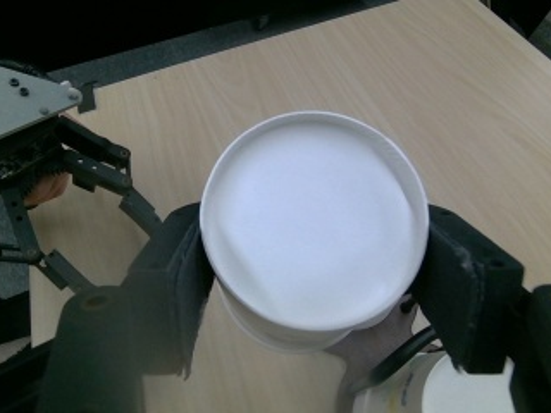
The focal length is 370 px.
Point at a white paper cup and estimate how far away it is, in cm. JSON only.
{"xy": [315, 212], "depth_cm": 8.7}
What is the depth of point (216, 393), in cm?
27.5
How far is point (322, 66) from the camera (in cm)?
44.8
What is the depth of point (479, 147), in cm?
37.5
